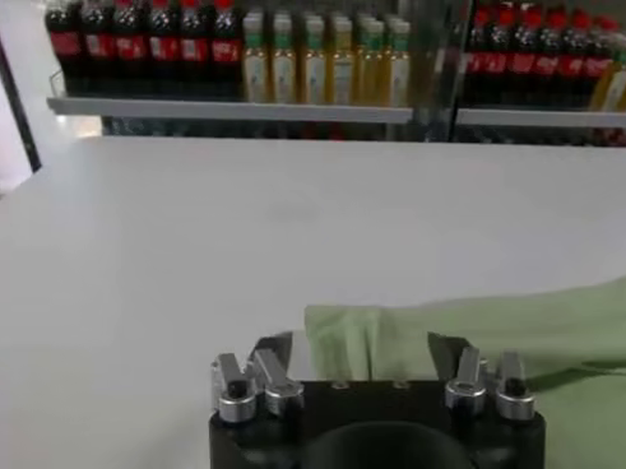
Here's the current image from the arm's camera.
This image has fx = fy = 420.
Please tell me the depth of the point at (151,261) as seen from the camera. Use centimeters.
37.1

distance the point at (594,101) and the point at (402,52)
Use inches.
23.1

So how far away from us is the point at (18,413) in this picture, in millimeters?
246

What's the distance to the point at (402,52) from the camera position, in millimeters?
1042

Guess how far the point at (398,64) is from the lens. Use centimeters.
104.9

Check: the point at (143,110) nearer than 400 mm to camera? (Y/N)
N.

